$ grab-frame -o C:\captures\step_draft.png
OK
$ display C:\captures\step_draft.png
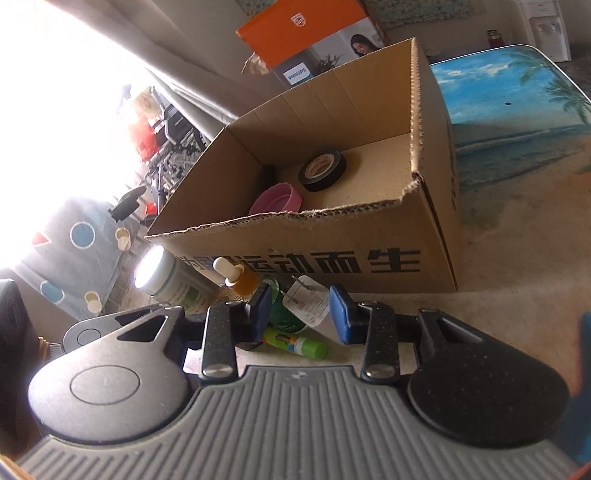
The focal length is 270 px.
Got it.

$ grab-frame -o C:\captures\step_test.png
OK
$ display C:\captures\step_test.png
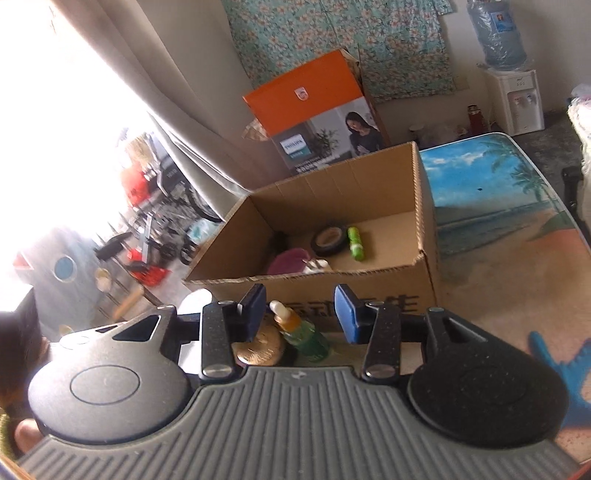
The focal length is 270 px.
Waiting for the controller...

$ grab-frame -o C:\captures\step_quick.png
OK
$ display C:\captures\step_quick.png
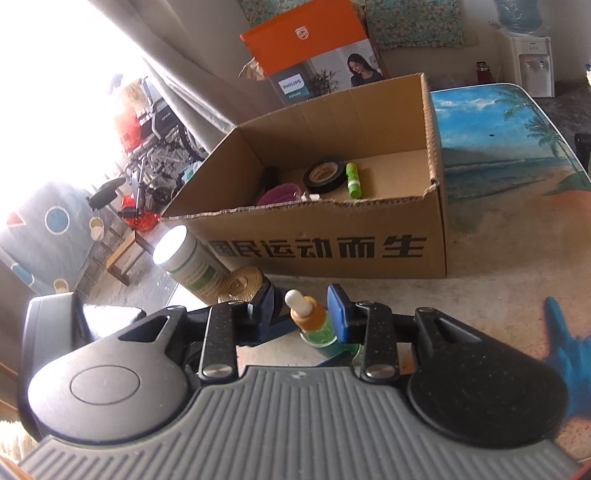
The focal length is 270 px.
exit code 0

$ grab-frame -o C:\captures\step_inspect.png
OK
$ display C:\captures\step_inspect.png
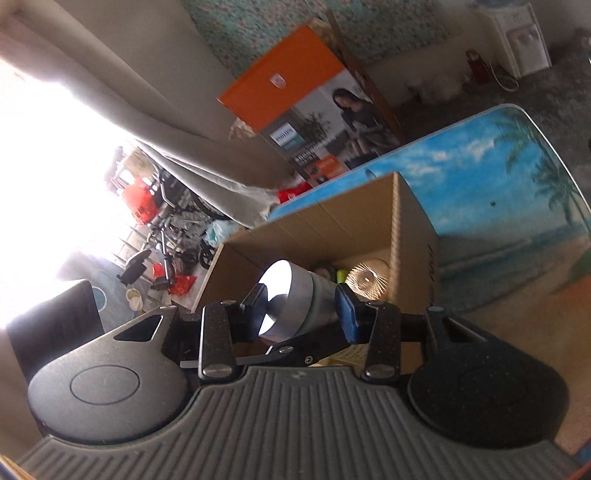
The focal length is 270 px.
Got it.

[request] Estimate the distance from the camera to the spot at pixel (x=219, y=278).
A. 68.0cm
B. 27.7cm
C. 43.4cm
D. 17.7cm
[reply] C
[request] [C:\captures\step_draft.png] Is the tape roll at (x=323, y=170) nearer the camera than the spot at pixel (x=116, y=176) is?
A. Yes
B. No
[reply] A
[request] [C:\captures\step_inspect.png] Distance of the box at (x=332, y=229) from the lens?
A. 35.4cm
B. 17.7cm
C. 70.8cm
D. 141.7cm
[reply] A
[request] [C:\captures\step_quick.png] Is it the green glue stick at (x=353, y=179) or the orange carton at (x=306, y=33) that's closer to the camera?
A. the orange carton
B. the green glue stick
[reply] B
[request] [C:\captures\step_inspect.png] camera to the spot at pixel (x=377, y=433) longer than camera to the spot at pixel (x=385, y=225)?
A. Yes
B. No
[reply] B
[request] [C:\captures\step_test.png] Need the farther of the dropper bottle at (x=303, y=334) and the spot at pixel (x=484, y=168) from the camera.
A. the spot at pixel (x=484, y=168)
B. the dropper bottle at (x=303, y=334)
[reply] A
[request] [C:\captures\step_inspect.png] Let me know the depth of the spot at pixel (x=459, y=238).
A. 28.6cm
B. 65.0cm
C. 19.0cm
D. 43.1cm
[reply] A
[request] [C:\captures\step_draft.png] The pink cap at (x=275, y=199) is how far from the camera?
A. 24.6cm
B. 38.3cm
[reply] B
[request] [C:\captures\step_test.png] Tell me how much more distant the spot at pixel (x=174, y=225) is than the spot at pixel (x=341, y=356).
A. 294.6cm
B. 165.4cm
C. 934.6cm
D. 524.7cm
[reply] B
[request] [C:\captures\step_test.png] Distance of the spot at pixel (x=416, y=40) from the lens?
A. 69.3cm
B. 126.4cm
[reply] B
